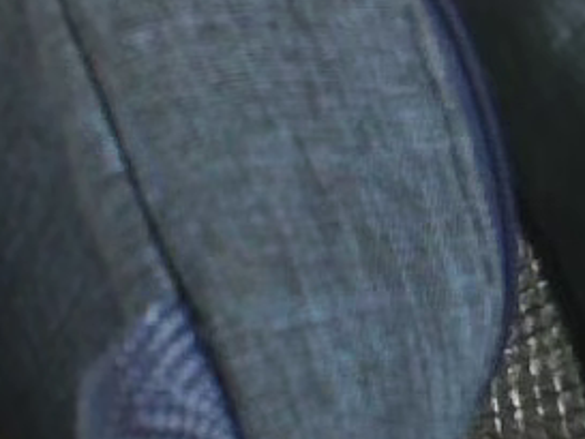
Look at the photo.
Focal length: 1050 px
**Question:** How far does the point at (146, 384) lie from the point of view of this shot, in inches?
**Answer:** 4.0 inches

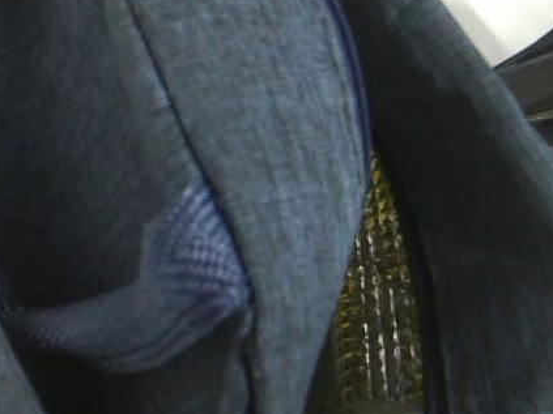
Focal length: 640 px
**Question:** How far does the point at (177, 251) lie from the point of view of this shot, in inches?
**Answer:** 4.0 inches

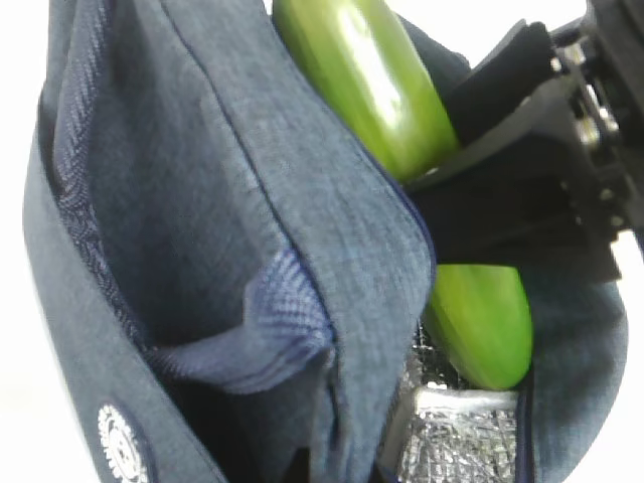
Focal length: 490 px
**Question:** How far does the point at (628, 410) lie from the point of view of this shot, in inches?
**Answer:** 13.0 inches

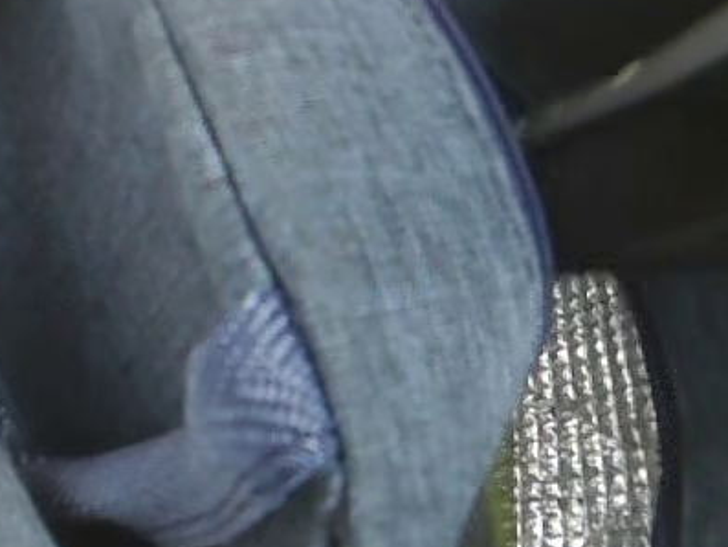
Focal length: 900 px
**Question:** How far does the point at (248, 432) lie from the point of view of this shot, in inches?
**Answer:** 3.7 inches

